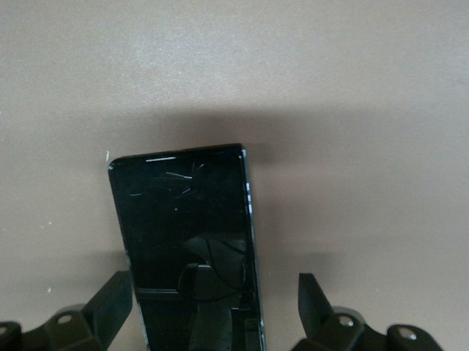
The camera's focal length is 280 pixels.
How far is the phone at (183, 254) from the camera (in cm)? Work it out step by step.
True span ≈ 6.8 cm
Opposite edges: (128, 261), (254, 246)
Apparent span = √((254 − 128)² + (261 − 246)²) = 127 px
Distance from the camera = focal length × true span / apparent span = 280 × 6.8 / 127 = 15.0 cm
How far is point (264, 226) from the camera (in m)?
0.161
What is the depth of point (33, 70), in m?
0.139
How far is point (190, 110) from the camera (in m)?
0.145
